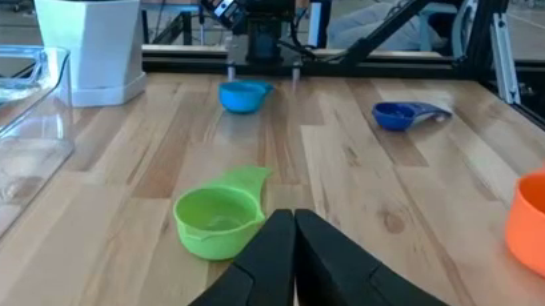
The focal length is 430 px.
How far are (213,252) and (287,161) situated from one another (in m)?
0.171

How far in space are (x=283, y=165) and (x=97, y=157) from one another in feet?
0.661

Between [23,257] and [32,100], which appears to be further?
[32,100]

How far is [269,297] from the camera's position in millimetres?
63

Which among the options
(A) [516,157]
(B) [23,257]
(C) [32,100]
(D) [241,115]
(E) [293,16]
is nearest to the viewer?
(B) [23,257]

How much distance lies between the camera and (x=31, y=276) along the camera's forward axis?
0.305 metres

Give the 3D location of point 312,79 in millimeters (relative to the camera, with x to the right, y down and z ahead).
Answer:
(66, -123, 724)

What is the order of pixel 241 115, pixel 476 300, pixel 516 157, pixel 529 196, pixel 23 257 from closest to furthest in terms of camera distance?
pixel 476 300
pixel 23 257
pixel 529 196
pixel 516 157
pixel 241 115

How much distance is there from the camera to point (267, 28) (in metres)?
0.698

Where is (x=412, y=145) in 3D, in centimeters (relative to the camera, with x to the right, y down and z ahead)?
(16.4, -0.9, 51.2)

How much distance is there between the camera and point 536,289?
31.3 cm

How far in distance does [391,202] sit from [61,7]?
455mm

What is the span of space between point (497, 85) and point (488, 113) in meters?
0.129

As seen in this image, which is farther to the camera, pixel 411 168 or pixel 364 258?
pixel 411 168

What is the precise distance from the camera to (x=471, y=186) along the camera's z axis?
0.434 metres

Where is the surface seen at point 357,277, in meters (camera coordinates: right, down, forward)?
(0.014, 0.020, 0.071)

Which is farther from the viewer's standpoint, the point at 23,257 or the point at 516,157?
the point at 516,157

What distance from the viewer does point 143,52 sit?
77.8cm

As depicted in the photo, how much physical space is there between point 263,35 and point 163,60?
183mm

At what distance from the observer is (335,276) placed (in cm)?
7.1

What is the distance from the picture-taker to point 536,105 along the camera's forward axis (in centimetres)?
81.6

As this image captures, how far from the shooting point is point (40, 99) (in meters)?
0.400

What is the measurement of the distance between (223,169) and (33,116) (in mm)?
196
